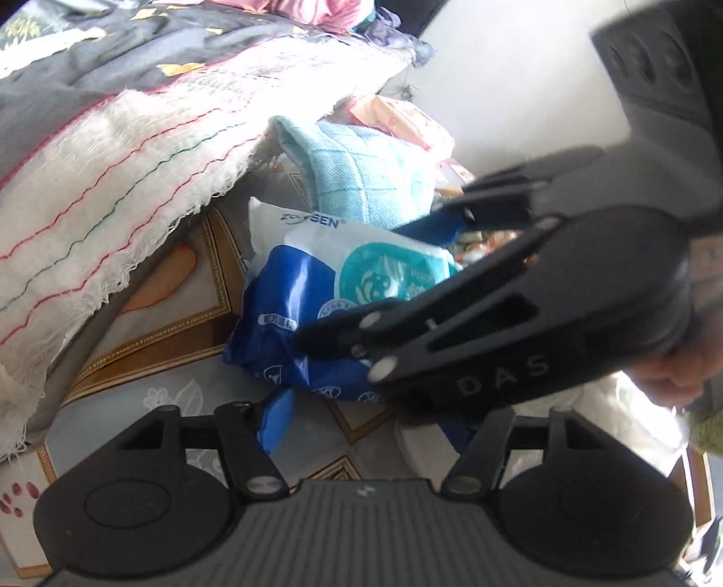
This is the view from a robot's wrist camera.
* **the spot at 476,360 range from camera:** 7.2 cm.
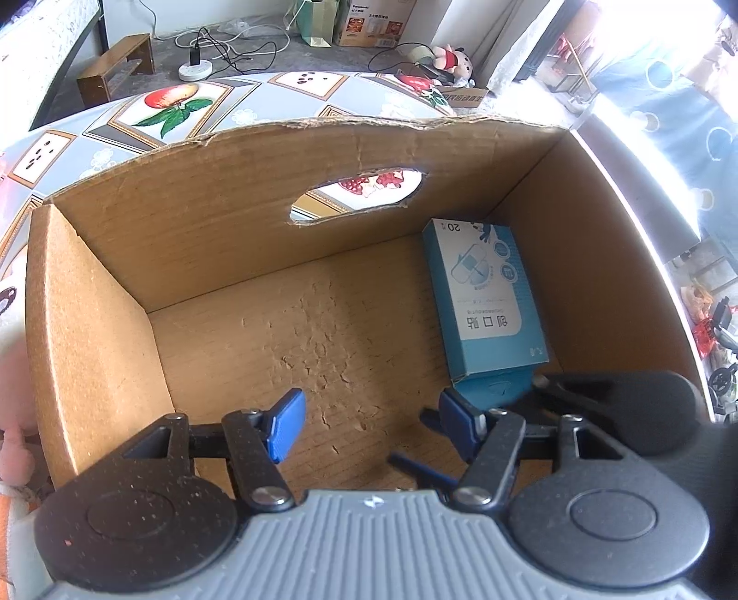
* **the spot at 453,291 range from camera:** 21.8 cm.
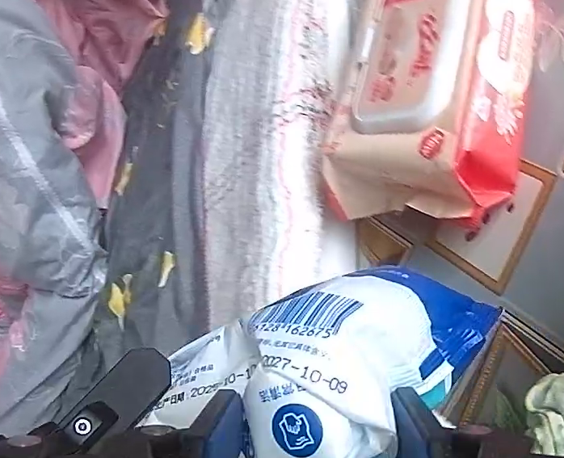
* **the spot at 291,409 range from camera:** 13.0 cm.
